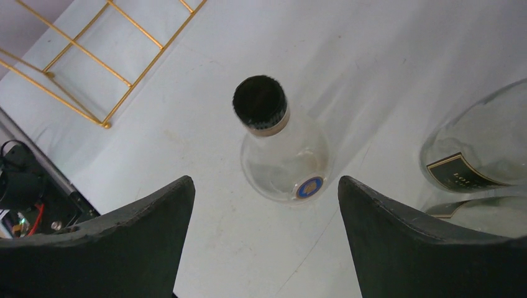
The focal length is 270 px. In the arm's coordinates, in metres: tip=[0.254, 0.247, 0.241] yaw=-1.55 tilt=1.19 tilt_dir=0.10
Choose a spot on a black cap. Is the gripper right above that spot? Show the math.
Black cap: pixel (258, 100)
Going straight down, the gripper lands at: (286, 199)
Error right in the picture ≈ 0.002 m
Error up in the picture ≈ 0.039 m
Picture right, in the arm's axes = (cos(yaw), sin(yaw)) = (cos(-1.55), sin(-1.55)) = (0.021, -1.000)
Picture up, in the arm's axes = (-sin(yaw), cos(yaw)) = (1.000, 0.021)
Move = error right × picture right + error up × picture up = 0.002 × (0.021, -1.000) + 0.039 × (1.000, 0.021) = (0.039, -0.001) m
New position = tip + move = (0.254, 0.247) + (0.039, -0.001) = (0.293, 0.246) m
Distance to move = √(0.039² + (-0.001)²) = 0.039 m
Lined up (within 0.02 m)? 0.039 ≥ 0.02, so no
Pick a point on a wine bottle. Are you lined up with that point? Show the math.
Wine bottle: pixel (493, 215)
Going straight down, the gripper lands at: (286, 199)
Error right in the picture ≈ 0.156 m
Error up in the picture ≈ -0.018 m
Picture right, in the arm's axes = (cos(yaw), sin(yaw)) = (cos(-1.55), sin(-1.55)) = (0.021, -1.000)
Picture up, in the arm's axes = (-sin(yaw), cos(yaw)) = (1.000, 0.021)
Move = error right × picture right + error up × picture up = 0.156 × (0.021, -1.000) + (-0.018) × (1.000, 0.021) = (-0.015, -0.156) m
New position = tip + move = (0.254, 0.247) + (-0.015, -0.156) = (0.239, 0.091) m
Distance to move = √((-0.015)² + (-0.156)²) = 0.157 m
Lined up (within 0.02 m)? 0.157 ≥ 0.02, so no
